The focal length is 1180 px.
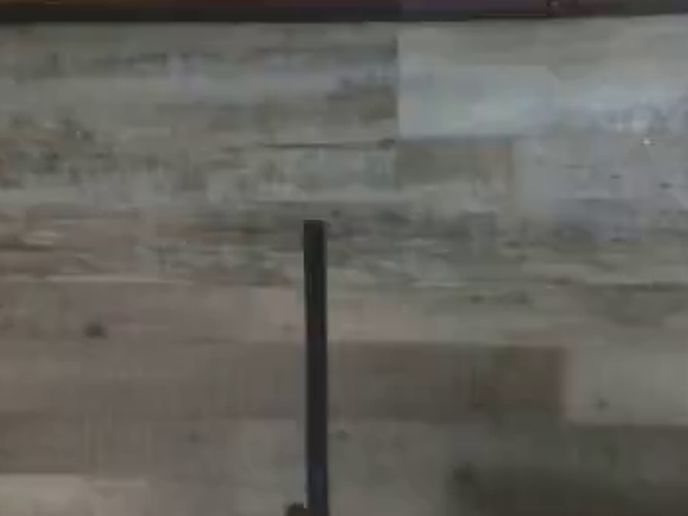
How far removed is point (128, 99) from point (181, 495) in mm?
345

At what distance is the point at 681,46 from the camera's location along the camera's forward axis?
3.113 ft

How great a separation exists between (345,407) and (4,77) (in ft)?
1.383

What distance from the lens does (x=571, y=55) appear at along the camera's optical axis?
96.9 centimetres

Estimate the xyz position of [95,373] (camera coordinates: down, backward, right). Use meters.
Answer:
(0.100, -1.040, -0.214)

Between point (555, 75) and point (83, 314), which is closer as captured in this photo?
point (555, 75)

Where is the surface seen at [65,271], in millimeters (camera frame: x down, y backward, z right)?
(13, -1054, -241)

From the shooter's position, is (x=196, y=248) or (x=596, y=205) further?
(x=196, y=248)

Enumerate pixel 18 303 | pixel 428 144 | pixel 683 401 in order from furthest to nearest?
pixel 18 303 → pixel 428 144 → pixel 683 401

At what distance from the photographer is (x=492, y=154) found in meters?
0.975

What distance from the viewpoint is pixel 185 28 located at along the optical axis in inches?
41.31

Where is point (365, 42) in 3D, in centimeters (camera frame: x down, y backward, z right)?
(-18.1, -101.1, 1.9)

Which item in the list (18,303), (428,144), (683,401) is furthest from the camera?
(18,303)

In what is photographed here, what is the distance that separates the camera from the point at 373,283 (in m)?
0.989

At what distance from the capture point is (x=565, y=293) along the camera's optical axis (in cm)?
95.0

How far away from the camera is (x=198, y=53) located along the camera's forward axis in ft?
3.426

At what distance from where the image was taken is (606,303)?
3.087 ft

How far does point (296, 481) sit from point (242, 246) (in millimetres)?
205

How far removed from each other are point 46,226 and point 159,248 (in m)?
0.106

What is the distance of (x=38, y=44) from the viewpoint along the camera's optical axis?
42.52 inches

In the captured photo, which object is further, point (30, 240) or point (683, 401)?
point (30, 240)

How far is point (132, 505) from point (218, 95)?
14.10 inches

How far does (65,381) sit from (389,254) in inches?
11.99
